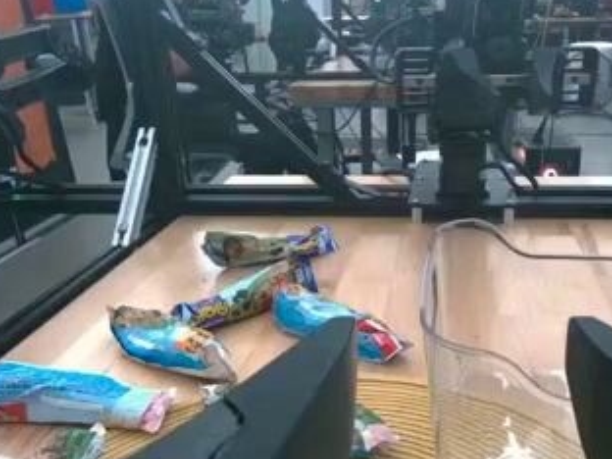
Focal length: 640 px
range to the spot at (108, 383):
416 mm
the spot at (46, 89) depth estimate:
864 mm
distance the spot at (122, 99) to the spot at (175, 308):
436 mm
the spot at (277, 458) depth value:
61 mm
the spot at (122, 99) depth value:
861 mm
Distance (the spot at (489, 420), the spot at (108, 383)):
245 mm
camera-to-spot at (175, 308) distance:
513 mm
